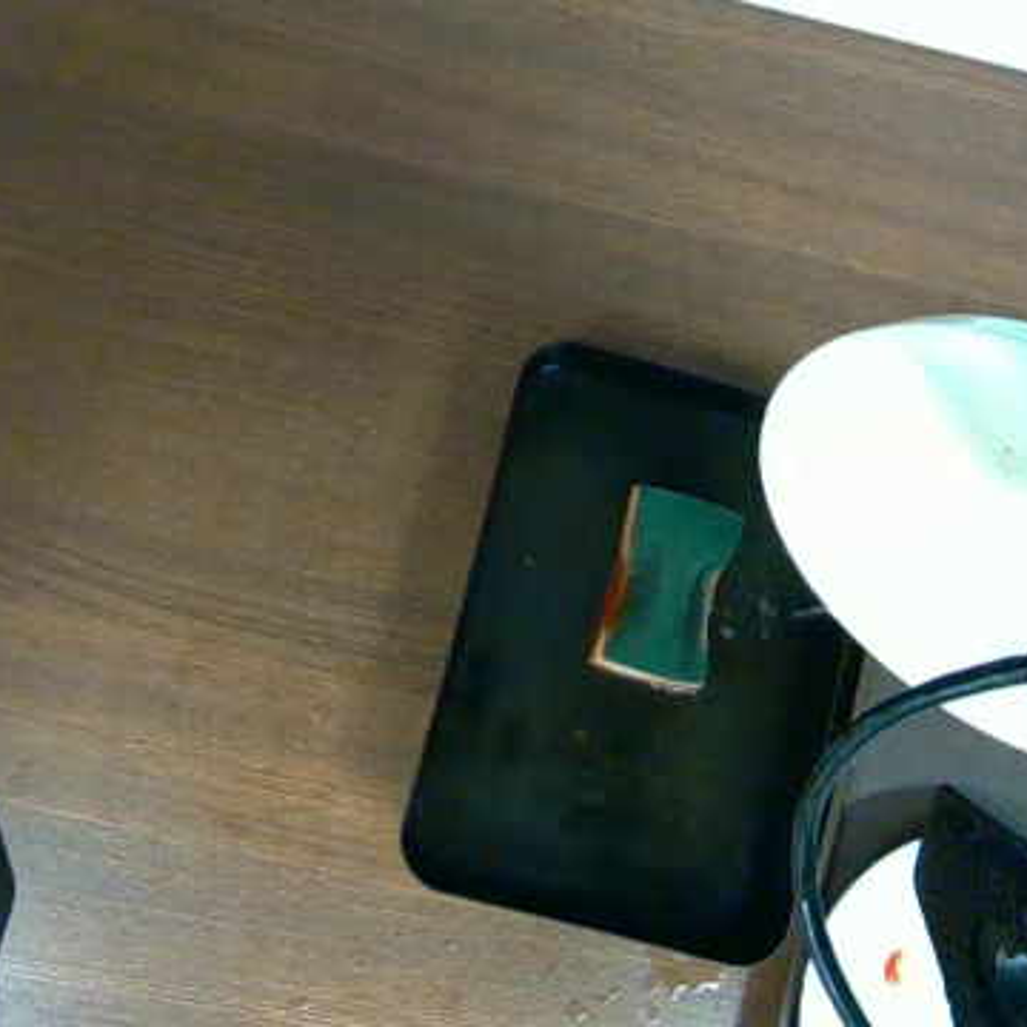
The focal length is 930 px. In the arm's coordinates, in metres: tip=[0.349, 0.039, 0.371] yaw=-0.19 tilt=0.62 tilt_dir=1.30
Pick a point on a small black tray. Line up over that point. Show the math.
Small black tray: at (586, 771)
Spot straight below the gripper: (425, 700)
Offset right in the picture ≈ 0.082 m
Offset up in the picture ≈ -0.035 m
Picture right, in the arm's axes = (cos(yaw), sin(yaw)) = (cos(-0.19), sin(-0.19)) = (0.982, -0.189)
Picture up, in the arm's axes = (-sin(yaw), cos(yaw)) = (0.189, 0.982)
Move = offset right × picture right + offset up × picture up = 0.082 × (0.982, -0.189) + (-0.035) × (0.189, 0.982) = (0.074, -0.050) m
New position = tip + move = (0.349, 0.039) + (0.074, -0.050) = (0.423, -0.011) m
Distance to move = √(0.074² + (-0.050)²) = 0.089 m
Lined up already (within 0.02 m)? 0.089 ≥ 0.02, so no
